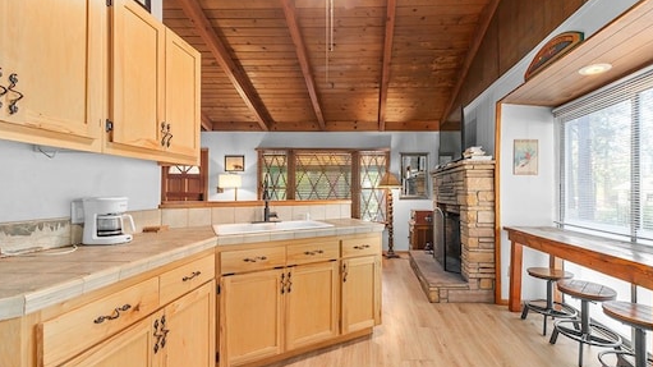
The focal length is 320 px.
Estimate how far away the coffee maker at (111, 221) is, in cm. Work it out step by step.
Edge pixels: (82, 224), (135, 224)
Physical span ≈ 26.5 cm
Apparent span = 135 - 82 = 53 px
Depth = focal length × physical span / apparent span = 320 × 26.5 / 53 = 160.0 cm
